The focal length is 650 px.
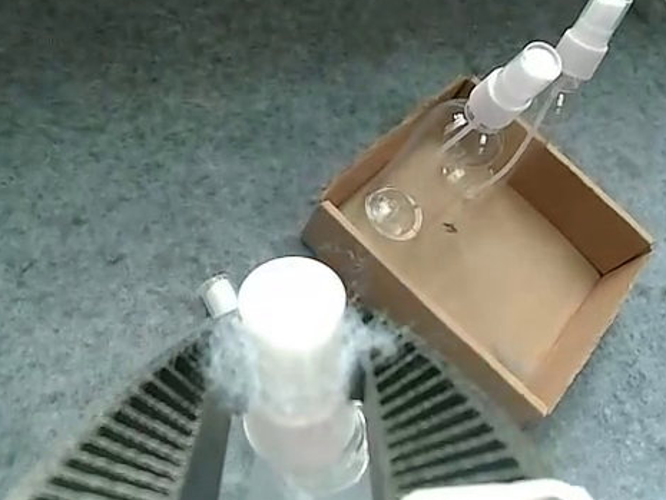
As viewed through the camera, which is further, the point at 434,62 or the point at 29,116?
the point at 434,62

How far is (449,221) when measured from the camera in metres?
0.395

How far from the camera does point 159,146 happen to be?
35.3 centimetres

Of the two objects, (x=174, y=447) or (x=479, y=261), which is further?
(x=479, y=261)

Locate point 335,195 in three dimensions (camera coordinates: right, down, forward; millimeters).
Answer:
(2, -29, 347)

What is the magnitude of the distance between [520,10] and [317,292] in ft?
1.541

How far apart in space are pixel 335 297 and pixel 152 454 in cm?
3.9

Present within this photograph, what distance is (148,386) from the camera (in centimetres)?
10.3

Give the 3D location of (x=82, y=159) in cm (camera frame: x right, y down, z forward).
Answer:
(-13.2, -4.8, 33.3)

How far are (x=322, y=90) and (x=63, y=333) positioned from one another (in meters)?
0.218

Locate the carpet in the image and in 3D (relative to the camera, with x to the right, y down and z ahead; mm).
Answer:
(53, 105), at (-151, -78, 341)

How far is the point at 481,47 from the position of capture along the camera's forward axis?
479 mm

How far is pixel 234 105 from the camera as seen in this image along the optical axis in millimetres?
383

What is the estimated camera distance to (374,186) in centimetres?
38.6

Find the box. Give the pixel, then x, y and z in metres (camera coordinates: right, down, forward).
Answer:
(438,321), at (0.051, 0.035, 0.318)

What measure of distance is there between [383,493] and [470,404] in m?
0.021

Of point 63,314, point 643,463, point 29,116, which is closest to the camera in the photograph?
point 63,314

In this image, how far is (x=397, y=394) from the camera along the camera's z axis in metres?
0.103

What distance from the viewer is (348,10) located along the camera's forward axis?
0.450 metres
